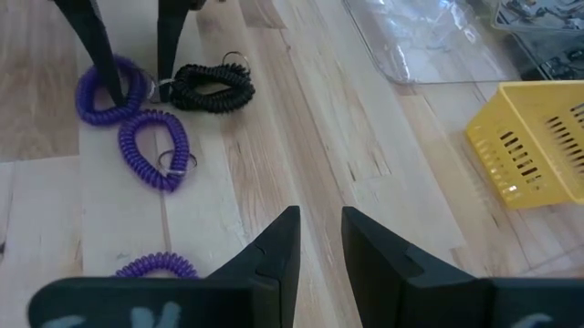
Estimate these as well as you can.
Please estimate the real-world length of the black coil located at (222, 101), taking its longest visible dimension. I need it in cm. Answer in a sentence.
=> I'd put the black coil located at (222, 101) at 5.8 cm.
To pick up the black coil located at (222, 101), how wide is it across? I need it in cm. Answer in a sentence.
=> My estimate is 3.5 cm.
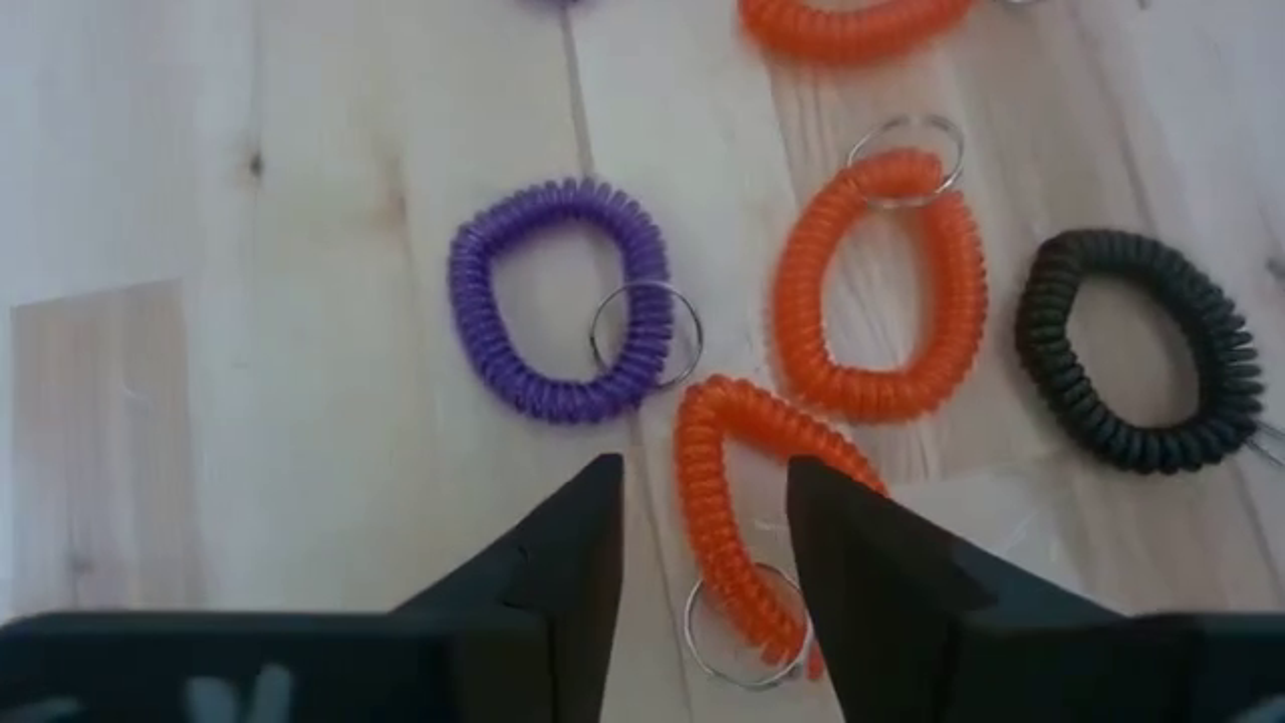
To pick up the orange-red coiled keychain located at (894, 179), how wide is it across? I need it in cm. Answer in a sentence.
=> My estimate is 4.3 cm.
